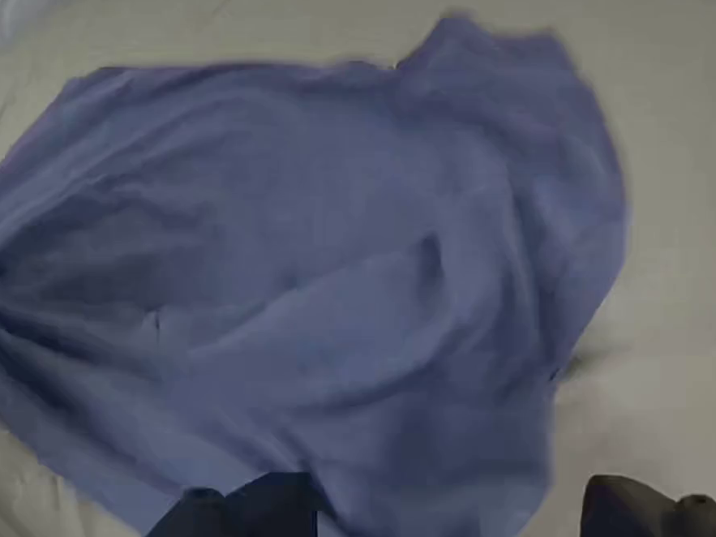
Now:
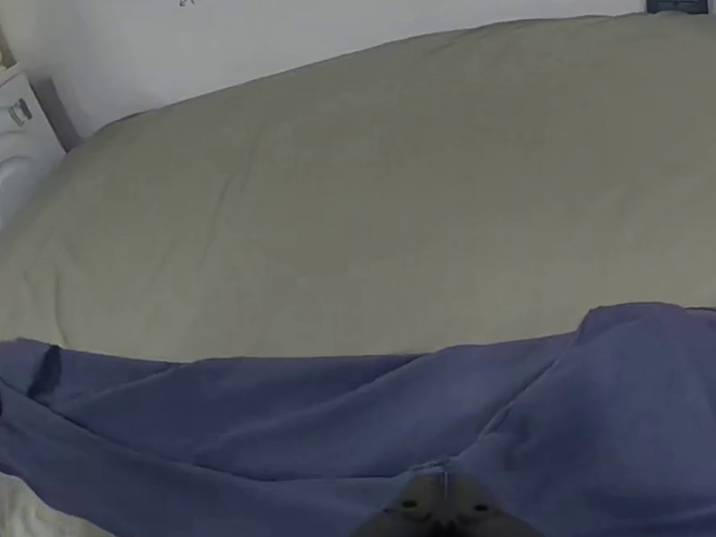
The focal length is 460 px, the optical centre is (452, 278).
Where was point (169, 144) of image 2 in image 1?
out of view
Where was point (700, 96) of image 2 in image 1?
out of view
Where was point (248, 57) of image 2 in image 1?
out of view
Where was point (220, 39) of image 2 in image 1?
out of view
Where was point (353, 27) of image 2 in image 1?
out of view
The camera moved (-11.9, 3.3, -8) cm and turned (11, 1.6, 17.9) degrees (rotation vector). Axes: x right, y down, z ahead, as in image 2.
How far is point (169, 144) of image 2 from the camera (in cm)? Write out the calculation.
In image 1: out of view, so can't triangulate
Depth by eye ~ 79.7 cm
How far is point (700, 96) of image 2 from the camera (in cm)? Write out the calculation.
In image 1: out of view, so can't triangulate
Depth by eye ~ 54.8 cm
